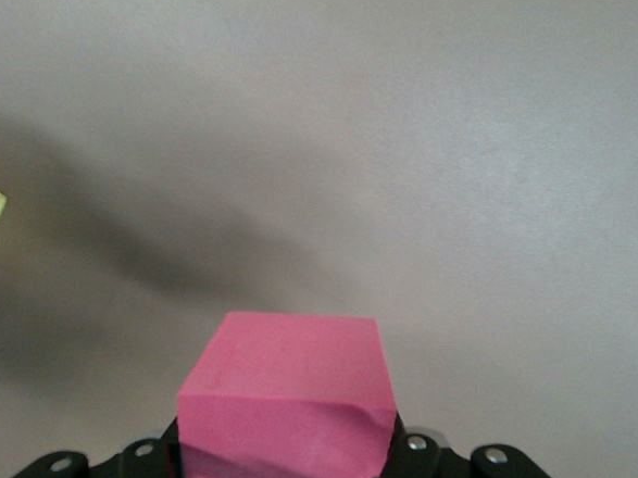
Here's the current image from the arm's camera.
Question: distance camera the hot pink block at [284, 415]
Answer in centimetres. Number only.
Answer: 10.7

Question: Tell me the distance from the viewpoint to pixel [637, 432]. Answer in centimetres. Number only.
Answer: 31.2

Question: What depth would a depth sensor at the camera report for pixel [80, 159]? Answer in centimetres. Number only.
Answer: 30.3

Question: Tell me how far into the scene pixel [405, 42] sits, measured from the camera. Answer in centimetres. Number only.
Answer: 26.9

